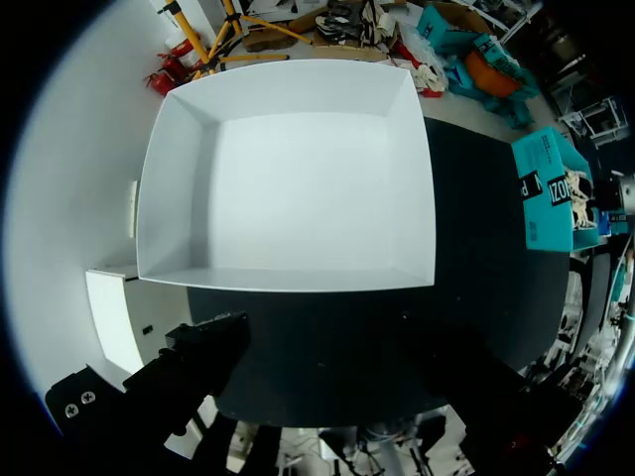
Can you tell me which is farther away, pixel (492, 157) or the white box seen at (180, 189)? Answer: I think pixel (492, 157).
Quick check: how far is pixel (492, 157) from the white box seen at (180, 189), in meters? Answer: I get 0.664 m.
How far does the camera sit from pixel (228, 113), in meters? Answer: Around 0.317 m.
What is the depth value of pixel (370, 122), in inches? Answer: 13.5 in from the camera.
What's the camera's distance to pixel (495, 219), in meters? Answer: About 0.346 m from the camera.
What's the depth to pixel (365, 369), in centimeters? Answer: Roughly 34.8 cm.
